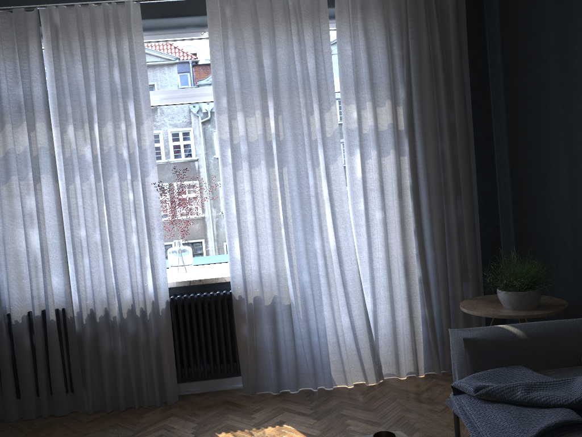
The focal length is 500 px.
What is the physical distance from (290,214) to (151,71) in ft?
5.09

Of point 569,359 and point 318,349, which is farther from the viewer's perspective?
point 318,349

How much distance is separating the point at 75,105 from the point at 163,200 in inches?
35.9

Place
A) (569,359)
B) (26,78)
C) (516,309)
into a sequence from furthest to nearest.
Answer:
(26,78), (516,309), (569,359)

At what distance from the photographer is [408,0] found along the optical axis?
11.7ft

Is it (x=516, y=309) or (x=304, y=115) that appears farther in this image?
(x=304, y=115)

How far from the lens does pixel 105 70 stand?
3.43 meters

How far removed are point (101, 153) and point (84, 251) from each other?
2.23 feet

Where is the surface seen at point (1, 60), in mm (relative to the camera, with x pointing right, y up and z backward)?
(-1959, 1125, -3409)

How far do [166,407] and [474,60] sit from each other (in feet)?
11.0

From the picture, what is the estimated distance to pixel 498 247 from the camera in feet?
12.6

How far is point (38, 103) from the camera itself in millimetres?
3434

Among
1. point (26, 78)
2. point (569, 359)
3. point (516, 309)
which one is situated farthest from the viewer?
point (26, 78)

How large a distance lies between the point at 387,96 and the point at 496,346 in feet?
6.24

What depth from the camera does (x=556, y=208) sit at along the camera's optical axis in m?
3.12

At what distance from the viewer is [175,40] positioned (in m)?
3.83

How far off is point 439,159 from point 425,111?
0.35m

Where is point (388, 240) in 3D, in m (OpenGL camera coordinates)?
(0.69, -0.10, -3.57)

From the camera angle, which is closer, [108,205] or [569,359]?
[569,359]

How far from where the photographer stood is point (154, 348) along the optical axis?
3.49 meters

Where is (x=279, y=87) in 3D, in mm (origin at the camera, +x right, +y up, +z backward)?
(-77, 967, -3503)

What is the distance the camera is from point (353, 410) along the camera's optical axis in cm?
315

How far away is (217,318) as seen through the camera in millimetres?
3716
